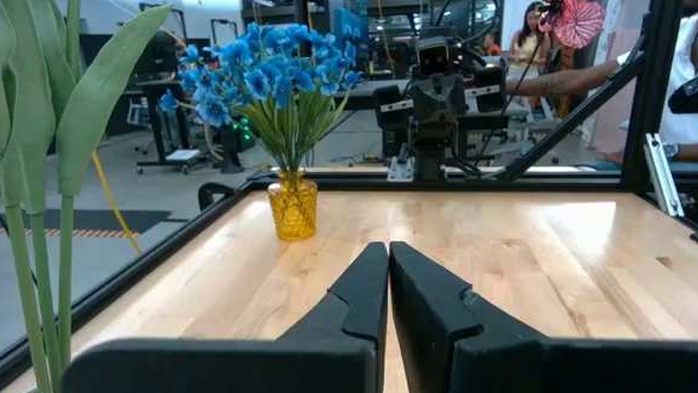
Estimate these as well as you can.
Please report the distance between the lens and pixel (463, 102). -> approx. 552 millimeters
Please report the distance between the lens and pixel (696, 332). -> approx. 343 millimeters
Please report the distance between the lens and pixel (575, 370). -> approx. 34 millimeters
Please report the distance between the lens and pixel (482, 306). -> approx. 68 millimeters
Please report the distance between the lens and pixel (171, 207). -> approx. 3203 millimeters
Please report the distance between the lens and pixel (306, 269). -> approx. 489 millimeters
